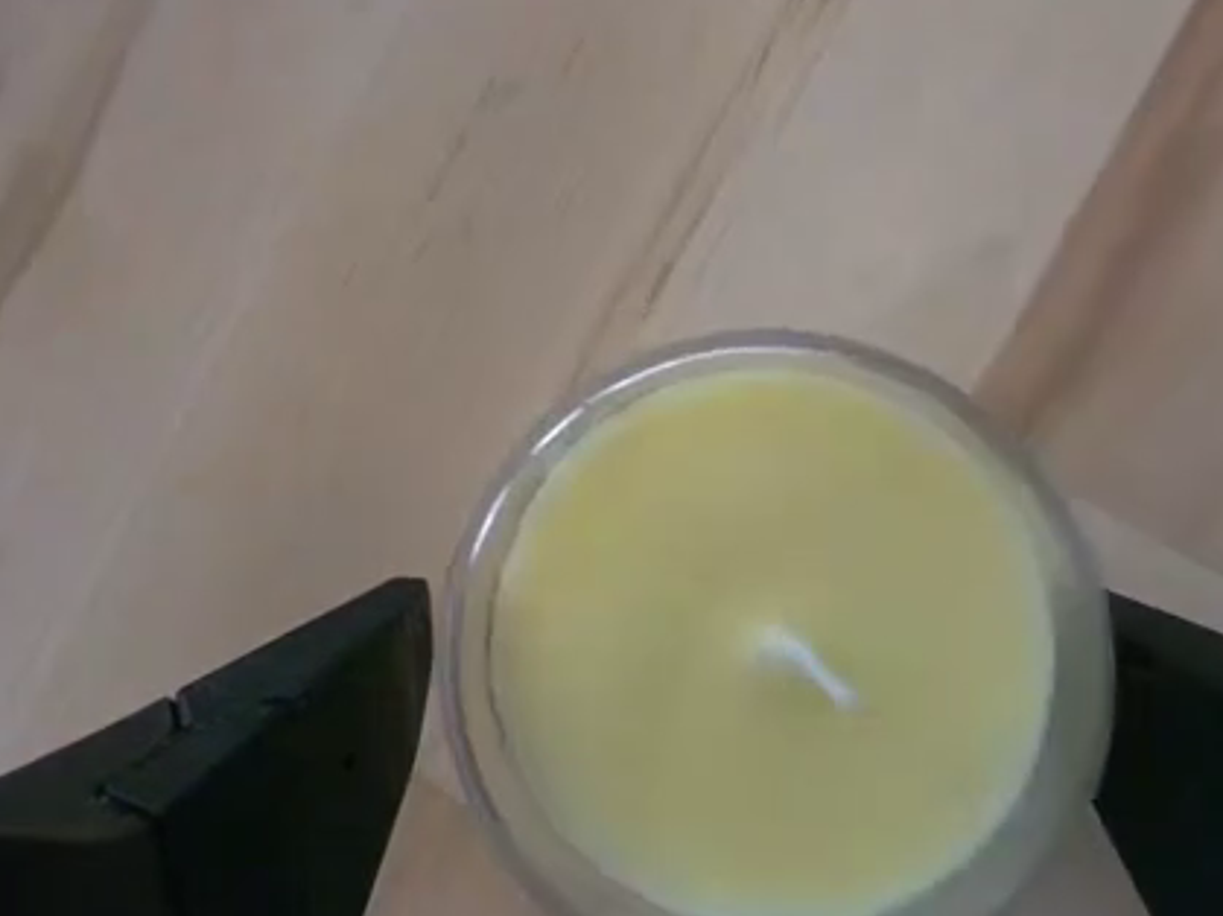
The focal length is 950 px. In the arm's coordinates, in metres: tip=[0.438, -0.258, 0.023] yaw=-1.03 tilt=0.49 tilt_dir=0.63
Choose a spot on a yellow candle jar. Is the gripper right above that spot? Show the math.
Yellow candle jar: at (774, 678)
Where the gripper would land: (736, 632)
Offset right in the picture ~ 0.002 m
Offset up in the picture ~ -0.002 m
Picture right, in the arm's axes = (cos(yaw), sin(yaw)) = (cos(-1.03), sin(-1.03)) = (0.515, -0.857)
Picture up, in the arm's axes = (-sin(yaw), cos(yaw)) = (0.857, 0.515)
Move = offset right * picture right + offset up * picture up = 0.002 * (0.515, -0.857) + (-0.002) * (0.857, 0.515) = (-0.001, -0.003) m
Target = tip + move = (0.438, -0.258) + (-0.001, -0.003) = (0.437, -0.261) m
Distance to move = sqrt((-0.001)**2 + (-0.003)**2) = 0.003 m
Lined up (within 0.02 m)? 0.003 < 0.02, so yes
